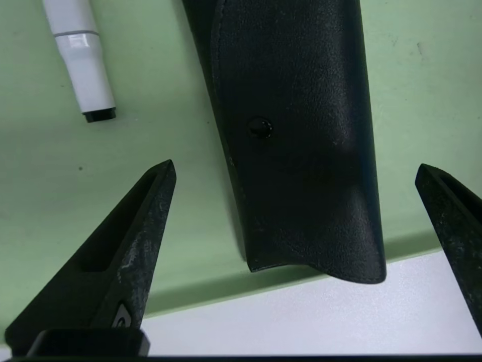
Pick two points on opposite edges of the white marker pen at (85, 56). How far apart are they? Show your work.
Actual size ≈ 1.6 cm
Edges: (64, 62), (102, 52)
Size in the image = sqrt((102 - 64)^2 + (62 - 52)^2) = 39 px
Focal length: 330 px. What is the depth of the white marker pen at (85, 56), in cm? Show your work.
Distance from the camera = focal length * actual size / size in the image = 330 * 1.6 / 39 = 13.5 cm
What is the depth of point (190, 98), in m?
0.16
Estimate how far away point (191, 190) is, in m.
0.17
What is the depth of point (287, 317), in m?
0.21
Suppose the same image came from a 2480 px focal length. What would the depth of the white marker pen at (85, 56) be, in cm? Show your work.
Distance from the camera = focal length * actual size / size in the image = 2480 * 1.6 / 39 = 101.7 cm
